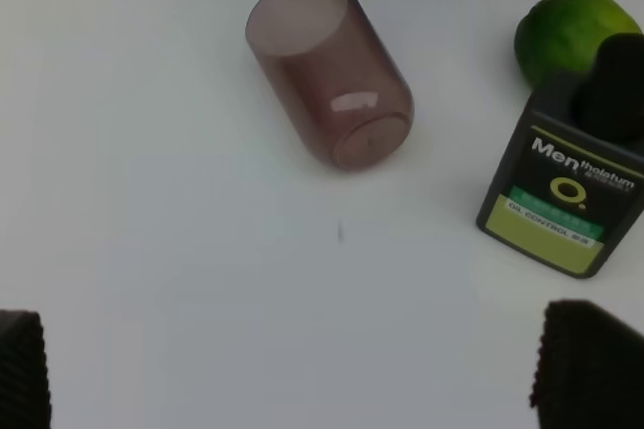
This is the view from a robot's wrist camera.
<question>Quick check: fingertips to the dark green bottle, along the approach axis, how far?</question>
<answer>20.4 centimeters</answer>
<question>Exercise: find the lateral displacement from the fingertips to the dark green bottle.</question>
<answer>13.2 centimeters to the right</answer>
<question>Is the green fruit sitting left or right of the fingertips?</question>
<answer>Right</answer>
<question>Tell the distance of the fingers tips to the mauve cup.</question>
<answer>28.8 centimeters</answer>
<question>Teleop check — nudging the hand 80 centimeters forward, would it still be short of the green fruit?</question>
<answer>No</answer>
